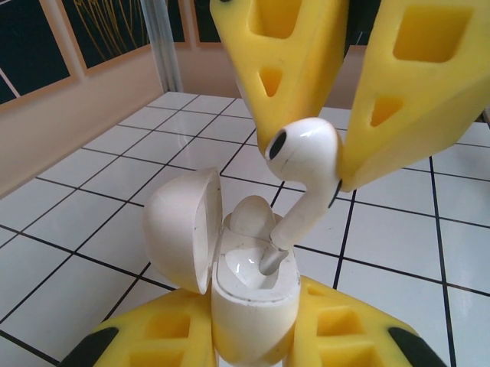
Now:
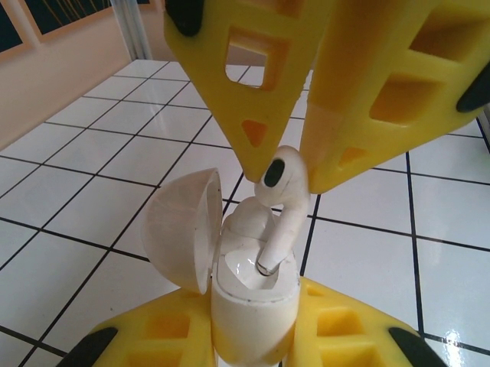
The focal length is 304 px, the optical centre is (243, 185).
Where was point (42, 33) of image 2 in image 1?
[87, 67]
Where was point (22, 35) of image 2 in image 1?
[70, 68]
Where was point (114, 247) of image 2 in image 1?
[143, 275]
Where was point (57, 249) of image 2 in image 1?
[89, 274]
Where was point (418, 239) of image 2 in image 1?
[449, 288]
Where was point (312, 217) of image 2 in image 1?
[339, 257]
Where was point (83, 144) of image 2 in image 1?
[117, 171]
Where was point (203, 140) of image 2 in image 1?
[230, 173]
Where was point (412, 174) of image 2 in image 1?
[440, 219]
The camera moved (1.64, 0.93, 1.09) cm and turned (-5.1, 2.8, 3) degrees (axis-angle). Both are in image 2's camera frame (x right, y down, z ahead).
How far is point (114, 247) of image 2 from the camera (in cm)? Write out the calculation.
Same point in image 1: (143, 275)
Lens distortion: small
Without the rotation = (143, 275) rotated by (5.1, -2.8, -3) degrees = (133, 253)
Shift in x = 133 - 114 = 19 px
Pixels from centre = 133 - 243 = -110 px
Depth = (focal length * move right - pixels from centre * move ahead) / shift = (304 * 1.64 - (-110) * 1.09) / 19 = (498.56 - (-119.9)) / 19 = 618.46 / 19 = 32.6 cm
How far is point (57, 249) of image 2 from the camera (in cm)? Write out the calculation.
Same point in image 1: (89, 274)
Lens distortion: small
Without the rotation = (89, 274) rotated by (5.1, -2.8, -3) degrees = (78, 255)
Shift in x = 78 - 57 = 21 px
Pixels from centre = 78 - 243 = -165 px
Depth = (focal length * move right - pixels from centre * move ahead) / shift = (304 * 1.64 - (-165) * 1.09) / 21 = (498.56 - (-179.85)) / 21 = 678.41 / 21 = 32.3 cm
